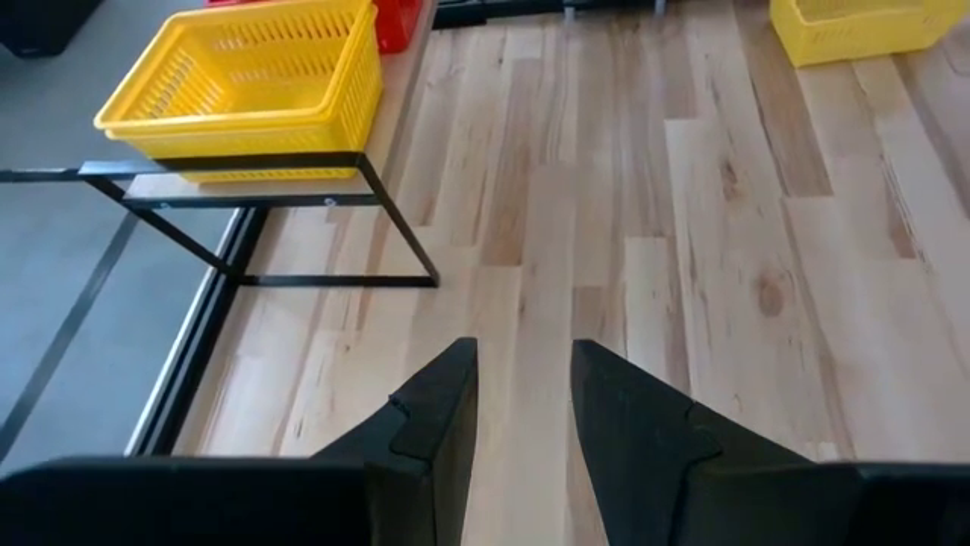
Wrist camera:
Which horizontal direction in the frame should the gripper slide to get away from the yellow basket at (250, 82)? right
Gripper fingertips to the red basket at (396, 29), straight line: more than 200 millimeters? Yep
